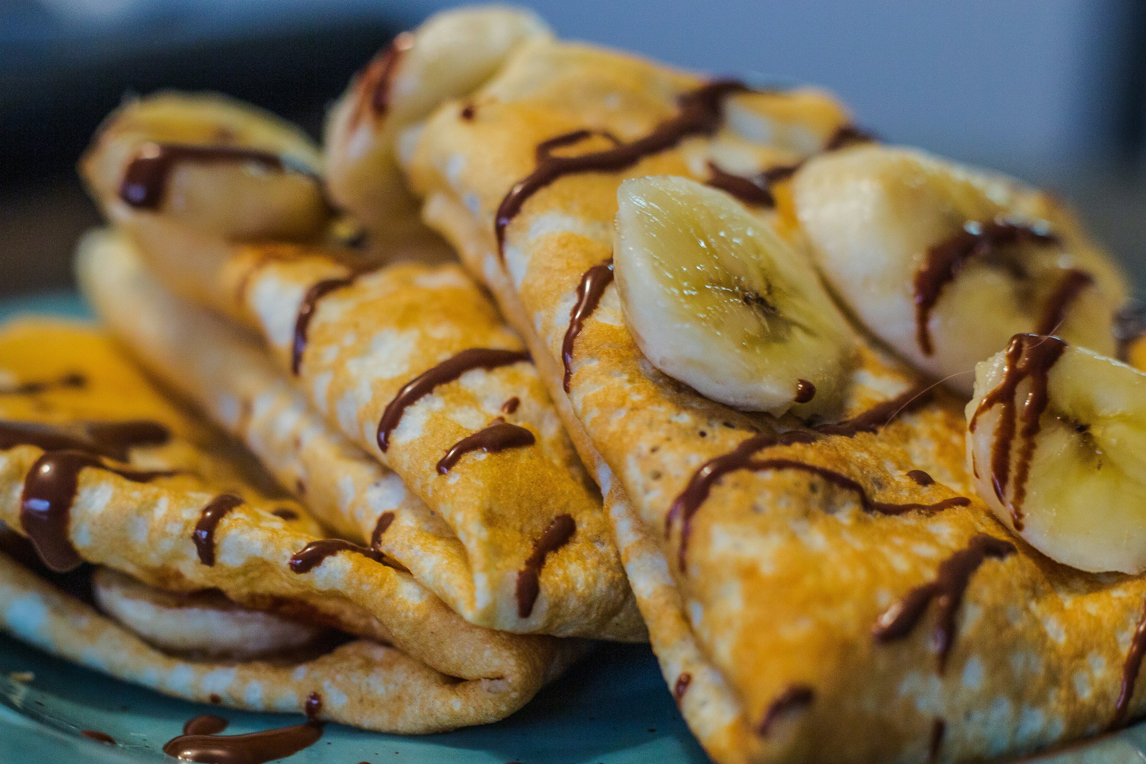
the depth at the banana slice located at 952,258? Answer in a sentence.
I'd say 22.9 centimeters.

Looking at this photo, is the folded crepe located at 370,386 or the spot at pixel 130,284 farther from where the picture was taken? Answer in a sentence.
It would be the spot at pixel 130,284.

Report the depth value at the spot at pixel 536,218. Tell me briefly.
Around 22.9 centimeters.

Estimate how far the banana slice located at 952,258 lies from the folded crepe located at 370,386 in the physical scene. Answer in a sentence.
I get 8.0 centimeters.

